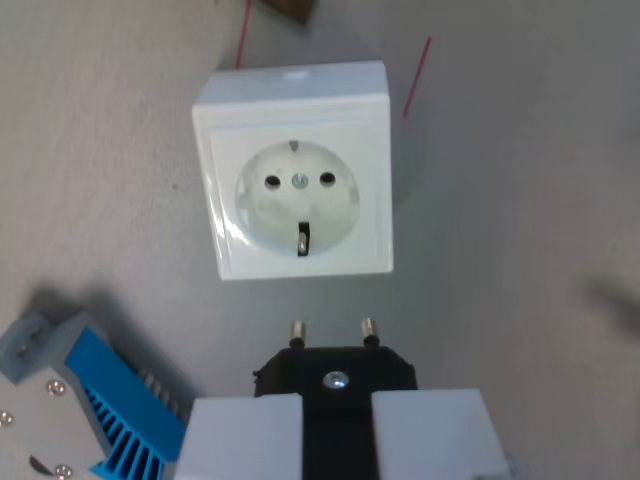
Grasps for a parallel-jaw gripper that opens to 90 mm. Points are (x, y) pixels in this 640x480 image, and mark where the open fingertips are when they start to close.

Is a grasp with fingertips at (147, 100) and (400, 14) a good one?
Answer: No

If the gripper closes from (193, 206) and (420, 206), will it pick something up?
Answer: Yes

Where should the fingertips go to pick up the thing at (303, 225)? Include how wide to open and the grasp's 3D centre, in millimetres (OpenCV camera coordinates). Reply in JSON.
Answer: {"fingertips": [[190, 170], [417, 158]], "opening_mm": 82, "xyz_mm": [-7, -29, 217]}

